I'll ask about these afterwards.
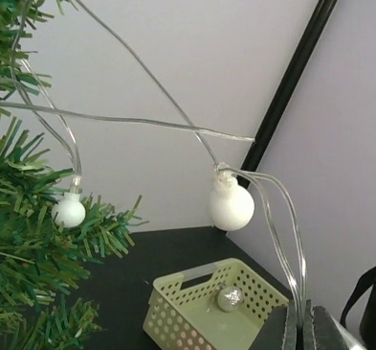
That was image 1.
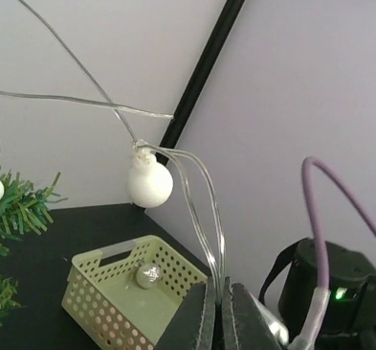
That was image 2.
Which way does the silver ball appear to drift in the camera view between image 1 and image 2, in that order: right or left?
Left
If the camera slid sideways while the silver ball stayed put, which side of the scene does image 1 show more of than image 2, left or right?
Left
